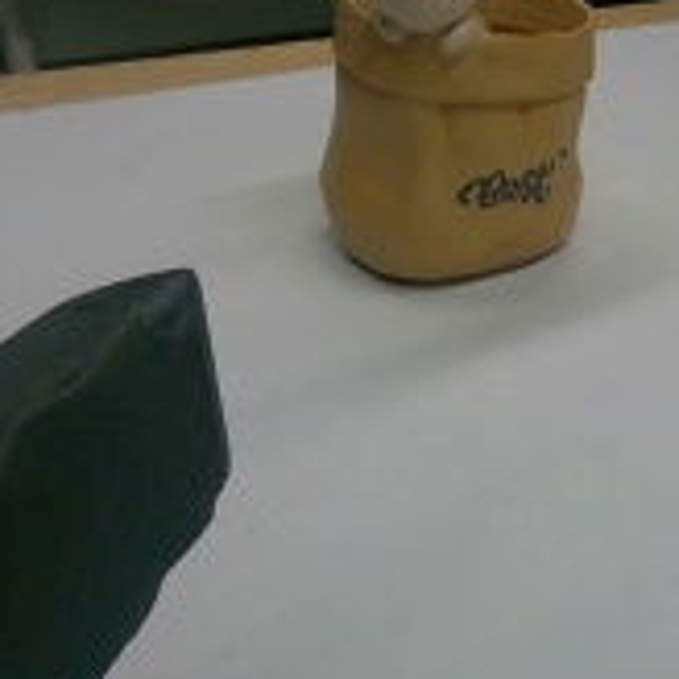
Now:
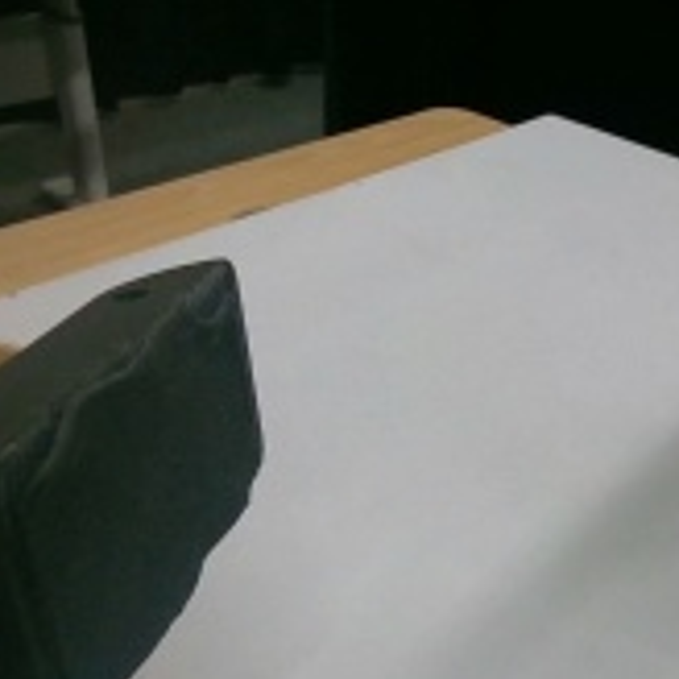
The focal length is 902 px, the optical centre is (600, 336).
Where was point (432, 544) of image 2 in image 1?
out of view
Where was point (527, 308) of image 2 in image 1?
out of view
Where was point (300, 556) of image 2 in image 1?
out of view
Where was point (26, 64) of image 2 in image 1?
out of view
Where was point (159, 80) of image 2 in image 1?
hidden
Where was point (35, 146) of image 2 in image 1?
hidden
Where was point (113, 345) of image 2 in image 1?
on the gripper
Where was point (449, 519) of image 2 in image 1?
out of view
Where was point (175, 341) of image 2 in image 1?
on the gripper
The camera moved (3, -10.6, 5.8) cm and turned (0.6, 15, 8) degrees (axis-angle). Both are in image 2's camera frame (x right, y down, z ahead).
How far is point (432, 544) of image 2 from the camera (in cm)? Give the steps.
In image 1: out of view, so can't triangulate
Depth by eye: about 29.5 cm
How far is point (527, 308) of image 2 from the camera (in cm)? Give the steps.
In image 1: out of view, so can't triangulate
Depth by eye: about 43.2 cm
